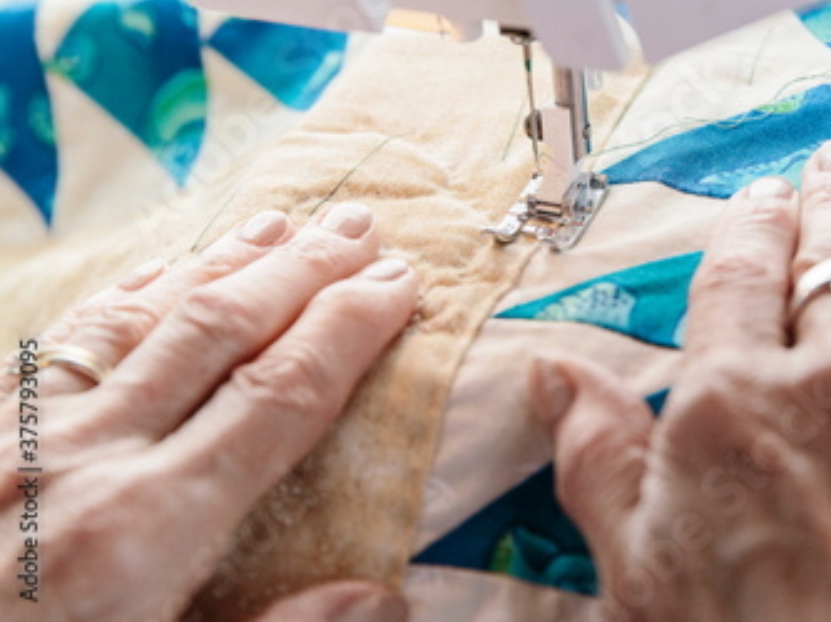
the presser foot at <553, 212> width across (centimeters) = 1.6
